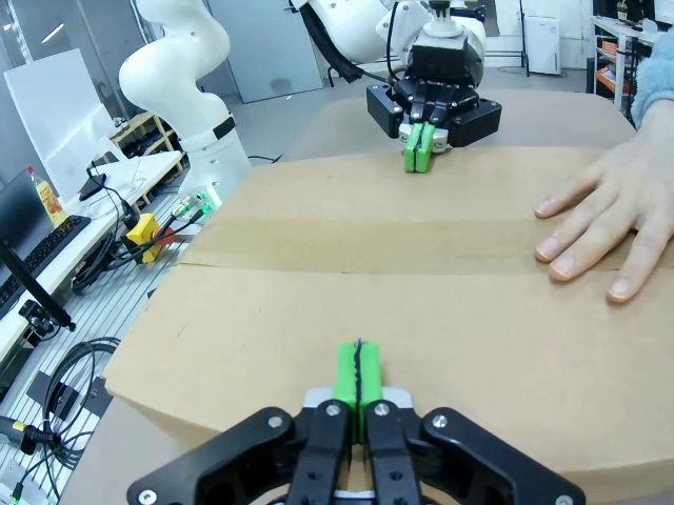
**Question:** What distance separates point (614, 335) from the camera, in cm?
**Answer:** Roughly 13.2 centimetres.

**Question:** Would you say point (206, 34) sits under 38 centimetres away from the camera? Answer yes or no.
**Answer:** No.

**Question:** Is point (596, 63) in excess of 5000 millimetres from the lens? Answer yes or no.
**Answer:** No.

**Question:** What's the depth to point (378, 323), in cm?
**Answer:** Roughly 17.2 centimetres.

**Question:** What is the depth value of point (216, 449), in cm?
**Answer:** Roughly 8.6 centimetres.

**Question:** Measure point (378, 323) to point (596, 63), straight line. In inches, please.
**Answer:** Roughly 128.0 inches.

